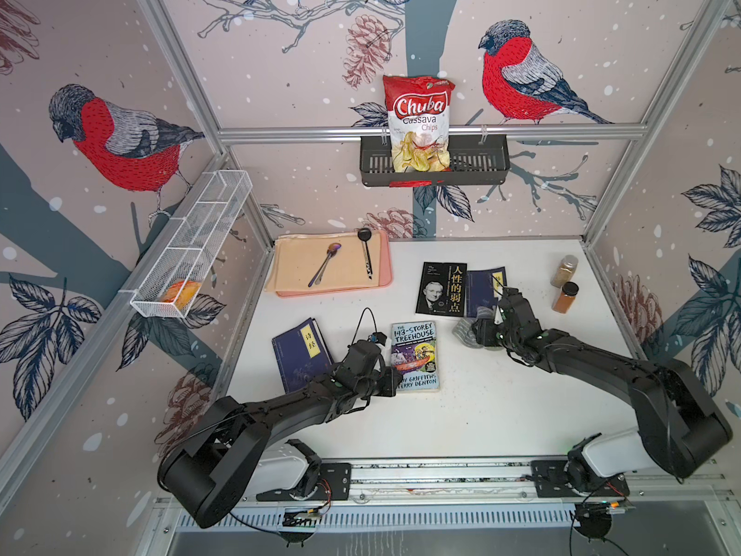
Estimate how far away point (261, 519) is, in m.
0.709
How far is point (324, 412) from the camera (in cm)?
59.8
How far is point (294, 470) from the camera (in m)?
0.608
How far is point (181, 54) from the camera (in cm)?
78.5
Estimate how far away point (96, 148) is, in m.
0.615
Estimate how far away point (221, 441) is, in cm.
48.1
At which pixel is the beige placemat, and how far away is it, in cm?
(319, 261), 116.4 cm
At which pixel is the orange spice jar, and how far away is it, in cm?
(563, 302), 100.3 cm
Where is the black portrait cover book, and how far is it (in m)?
(442, 292), 1.063 m
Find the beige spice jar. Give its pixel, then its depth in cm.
(564, 272), 103.9 cm
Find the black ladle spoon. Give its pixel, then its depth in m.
(364, 234), 1.229 m
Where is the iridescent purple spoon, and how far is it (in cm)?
(334, 247), 120.5 cm
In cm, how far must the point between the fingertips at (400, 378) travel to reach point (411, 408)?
8.0
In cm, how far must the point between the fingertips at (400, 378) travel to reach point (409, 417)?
9.8
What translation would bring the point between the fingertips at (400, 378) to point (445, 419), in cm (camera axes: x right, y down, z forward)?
11.5, 9.2, -3.1
